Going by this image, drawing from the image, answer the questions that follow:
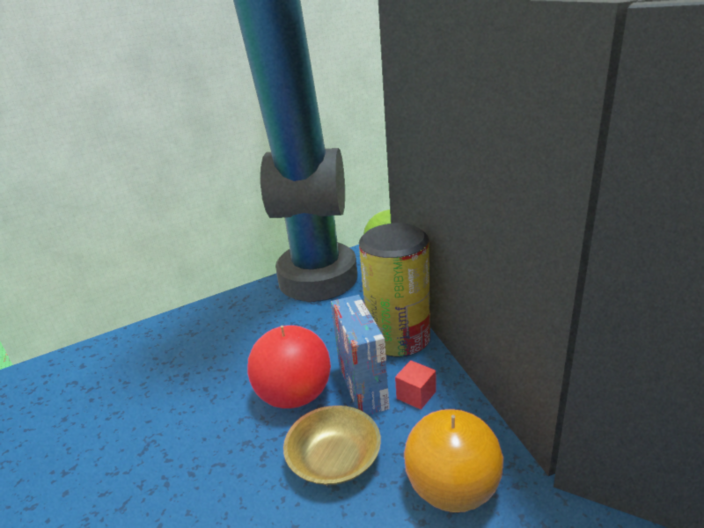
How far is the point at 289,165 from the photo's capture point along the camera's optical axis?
0.549 m

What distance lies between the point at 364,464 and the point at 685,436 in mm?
217

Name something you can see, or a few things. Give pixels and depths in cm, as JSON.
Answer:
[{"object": "box", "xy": [361, 355], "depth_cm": 42.4}, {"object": "bowl", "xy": [332, 444], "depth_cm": 42.8}, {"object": "cube", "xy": [415, 385], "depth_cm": 44.9}, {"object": "can", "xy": [398, 285], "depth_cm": 47.6}]

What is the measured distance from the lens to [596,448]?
34.2cm

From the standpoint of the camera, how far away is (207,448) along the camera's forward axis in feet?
1.451

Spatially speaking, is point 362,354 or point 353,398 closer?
point 362,354

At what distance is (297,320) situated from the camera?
23.39 inches

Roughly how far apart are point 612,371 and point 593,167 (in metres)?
0.125

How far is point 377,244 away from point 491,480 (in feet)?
0.722

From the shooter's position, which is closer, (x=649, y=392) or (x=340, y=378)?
(x=649, y=392)

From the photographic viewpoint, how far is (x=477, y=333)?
1.480ft

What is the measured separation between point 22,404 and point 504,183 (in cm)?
49.7

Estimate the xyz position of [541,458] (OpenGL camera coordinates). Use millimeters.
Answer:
(144, -147, -393)

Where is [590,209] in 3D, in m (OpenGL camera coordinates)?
(0.130, 0.030, -0.283)

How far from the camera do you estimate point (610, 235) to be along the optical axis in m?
0.272

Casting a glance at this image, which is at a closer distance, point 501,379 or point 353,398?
point 501,379

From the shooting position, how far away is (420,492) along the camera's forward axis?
35.6cm

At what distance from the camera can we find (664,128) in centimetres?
23.8
